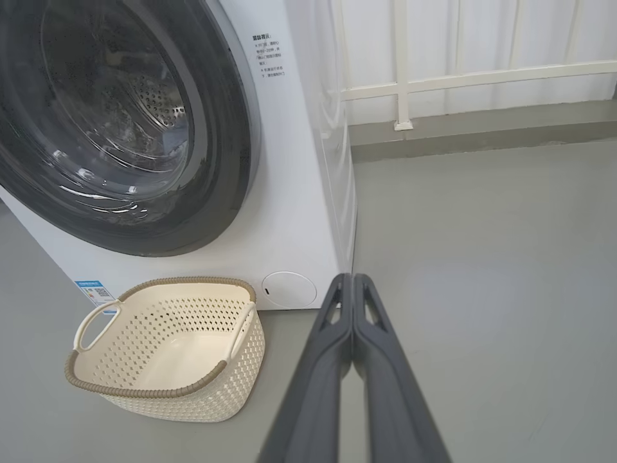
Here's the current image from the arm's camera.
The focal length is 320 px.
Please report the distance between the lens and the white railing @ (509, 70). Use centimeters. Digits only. 100.5
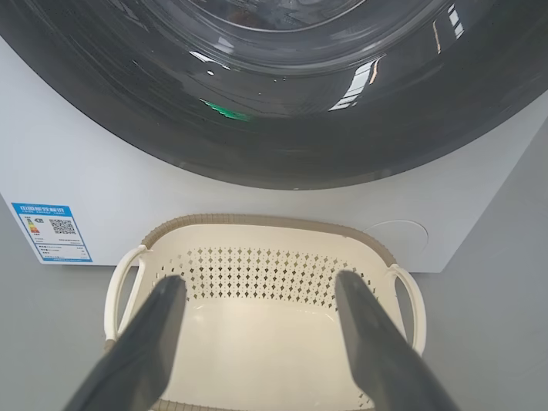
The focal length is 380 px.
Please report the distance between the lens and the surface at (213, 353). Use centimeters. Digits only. 44.8
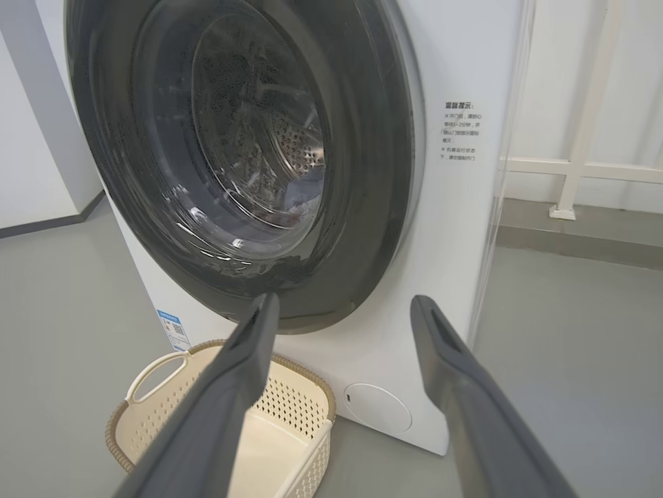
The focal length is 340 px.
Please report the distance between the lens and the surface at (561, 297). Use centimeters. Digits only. 80.1
